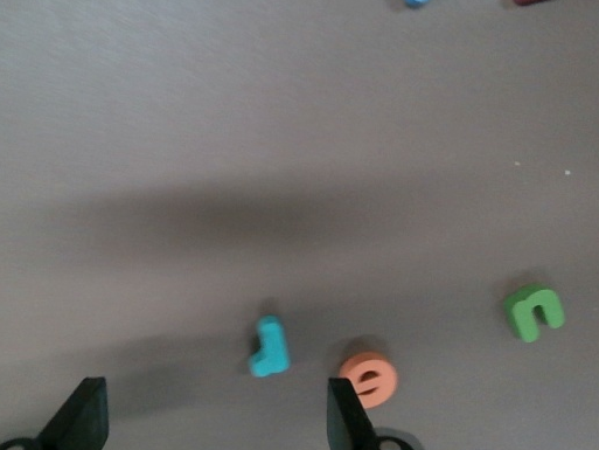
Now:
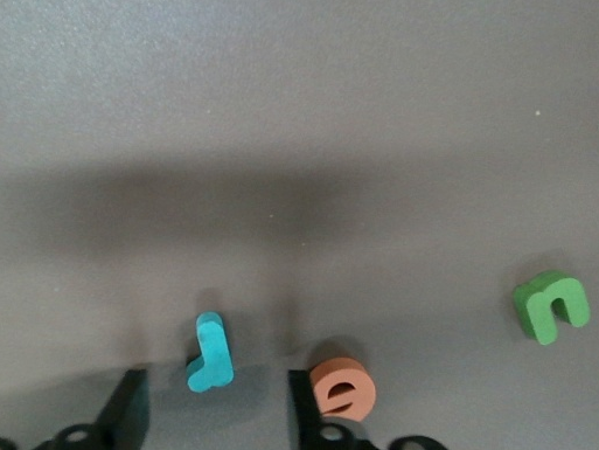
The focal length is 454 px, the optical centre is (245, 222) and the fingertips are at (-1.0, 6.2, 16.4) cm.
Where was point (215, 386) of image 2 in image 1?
[274, 372]
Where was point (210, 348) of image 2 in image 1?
[270, 343]
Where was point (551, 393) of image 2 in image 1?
[536, 382]
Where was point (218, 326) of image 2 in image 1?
[277, 326]
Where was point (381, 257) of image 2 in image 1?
[398, 271]
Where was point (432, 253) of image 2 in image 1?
[437, 267]
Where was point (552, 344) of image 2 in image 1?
[535, 341]
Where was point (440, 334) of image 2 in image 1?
[446, 333]
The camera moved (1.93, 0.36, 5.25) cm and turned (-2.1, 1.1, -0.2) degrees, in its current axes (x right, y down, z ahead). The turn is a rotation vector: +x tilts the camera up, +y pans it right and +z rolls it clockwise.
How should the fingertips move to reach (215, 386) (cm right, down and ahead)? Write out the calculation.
In image 1: (274, 372)
Lens distortion: small
With the camera's turn undone = (274, 372) rotated by (2.1, -1.1, 0.2) degrees = (264, 354)
Disparity in x = 264 - 215 = 49 px
Pixels from centre = 264 - 245 = 19 px
Depth = (focal length × move right - pixels from centre × move ahead) / disparity = (454 × 1.93 - 19 × 5.25) / 49 = (876.22 - 99.75) / 49 = 776.47 / 49 = 15.8 cm
Right of the camera = (x - centre x) × depth / focal length = (215 - 245) × 15.8 / 454 = -1.0 cm
Down from the camera = (y - centre y) × depth / focal length = (386 - 222) × 15.8 / 454 = 5.7 cm
From the fingertips = (right, down, depth) - fingertips = (-1.0, 5.7, 15.8) - (-1.0, 6.2, 16.4) = (0.0, -0.5, -0.6) cm
If I closed now, would that point be between the fingertips? yes
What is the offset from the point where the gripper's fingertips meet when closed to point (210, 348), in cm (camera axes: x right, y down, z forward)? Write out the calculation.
In image 1: (270, 343)
Lens distortion: small
With the camera's turn undone = (270, 343) rotated by (2.1, -1.1, 0.2) degrees = (261, 325)
Disparity in x = 261 - 210 = 51 px
Pixels from centre = 261 - 245 = 16 px
Depth = (focal length × move right - pixels from centre × move ahead) / disparity = (454 × 1.93 - 16 × 5.25) / 51 = (876.22 - 84) / 51 = 792.22 / 51 = 15.5 cm
Right of the camera = (x - centre x) × depth / focal length = (210 - 245) × 15.5 / 454 = -1.2 cm
Down from the camera = (y - centre y) × depth / focal length = (348 - 222) × 15.5 / 454 = 4.3 cm
From the fingertips = (right, down, depth) - fingertips = (-1.2, 4.3, 15.5) - (-1.0, 6.2, 16.4) = (-0.2, -1.9, -0.9) cm
If I closed now, would that point be between the fingertips? no
